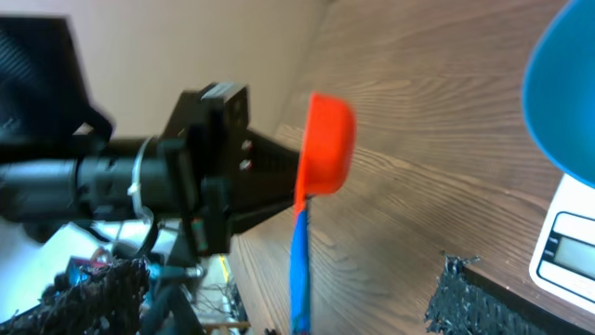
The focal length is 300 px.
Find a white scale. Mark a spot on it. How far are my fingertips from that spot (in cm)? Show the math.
Where the fingertips would meet: pixel (294, 277), depth ≈ 9.5 cm
White scale: pixel (562, 261), depth ≈ 22.3 cm
Ahead = object depth − fingertip depth = 22.3 − 9.5 = 12.8 cm
Right of the fingertips ≈ 20.0 cm
Down from the fingertips ≈ 3.6 cm
Total distance = √(ahead² + right² + down²) = √(12.8² + 20.0² + 3.6²) = 24.0 cm
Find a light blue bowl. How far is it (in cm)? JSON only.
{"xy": [559, 89], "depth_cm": 21.2}
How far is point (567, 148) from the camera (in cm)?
19.1
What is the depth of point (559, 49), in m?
0.210
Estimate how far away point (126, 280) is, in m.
0.083
